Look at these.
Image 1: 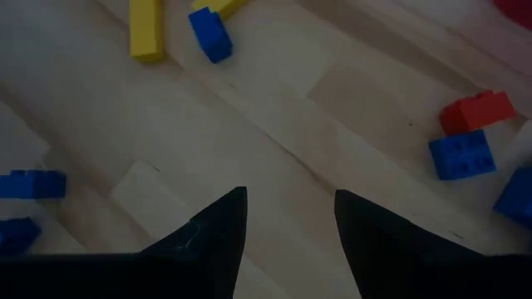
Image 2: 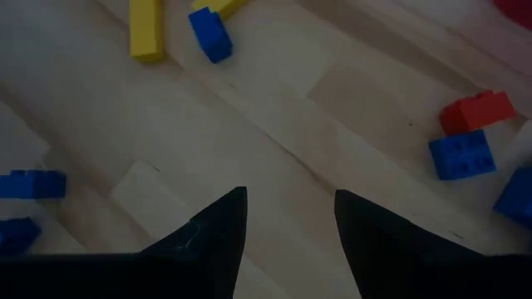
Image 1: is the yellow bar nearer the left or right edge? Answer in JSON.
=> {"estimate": "left"}
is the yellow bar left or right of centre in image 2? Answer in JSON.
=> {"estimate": "left"}
